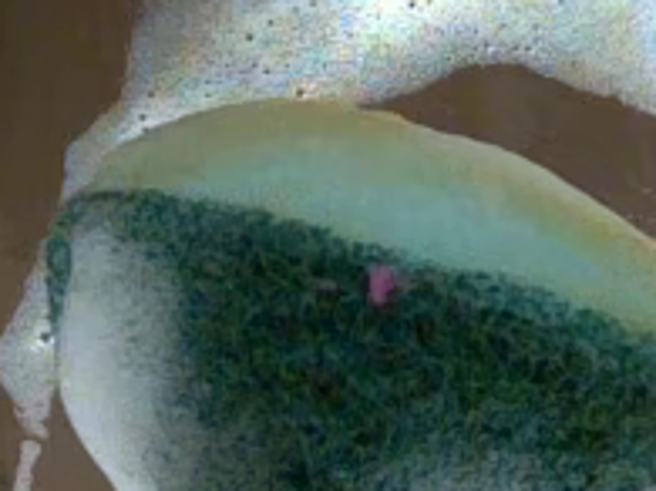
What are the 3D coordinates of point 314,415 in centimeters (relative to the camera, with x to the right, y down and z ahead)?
(-0.1, 1.2, 7.4)

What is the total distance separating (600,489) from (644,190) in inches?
3.70

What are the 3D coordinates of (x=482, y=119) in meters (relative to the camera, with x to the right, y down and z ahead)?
(0.022, -0.018, 0.154)

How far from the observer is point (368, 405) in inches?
2.90

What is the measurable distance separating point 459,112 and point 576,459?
8.4 cm

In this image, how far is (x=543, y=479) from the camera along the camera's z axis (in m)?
0.076

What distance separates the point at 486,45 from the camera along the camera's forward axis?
0.494ft

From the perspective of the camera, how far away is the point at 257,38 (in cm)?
14.4

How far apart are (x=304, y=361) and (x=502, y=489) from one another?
0.017m

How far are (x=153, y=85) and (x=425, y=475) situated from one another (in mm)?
84

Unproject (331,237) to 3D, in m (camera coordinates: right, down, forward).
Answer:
(0.000, -0.001, 0.074)

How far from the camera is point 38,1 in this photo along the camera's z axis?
0.452 feet

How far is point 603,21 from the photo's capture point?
0.152 m

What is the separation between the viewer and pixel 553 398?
74mm

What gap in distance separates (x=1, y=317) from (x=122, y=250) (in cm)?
8.0

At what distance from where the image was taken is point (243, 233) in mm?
75

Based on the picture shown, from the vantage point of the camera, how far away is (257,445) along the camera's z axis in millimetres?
75
